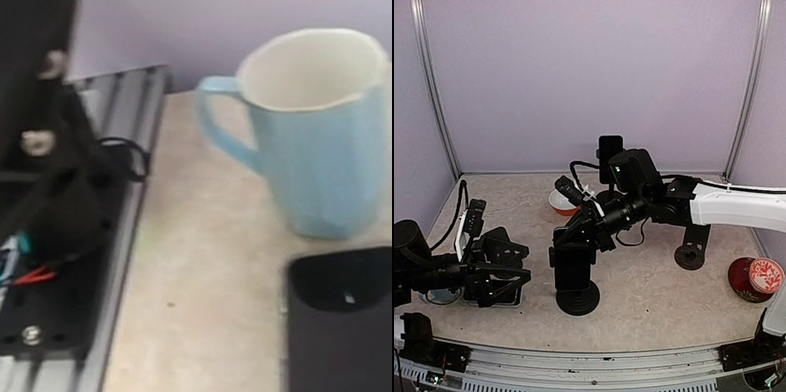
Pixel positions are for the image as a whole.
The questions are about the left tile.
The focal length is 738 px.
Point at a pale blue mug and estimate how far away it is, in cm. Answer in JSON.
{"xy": [308, 124], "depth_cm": 37.5}
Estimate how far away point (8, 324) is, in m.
0.477
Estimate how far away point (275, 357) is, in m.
0.406
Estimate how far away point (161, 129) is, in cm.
59.0
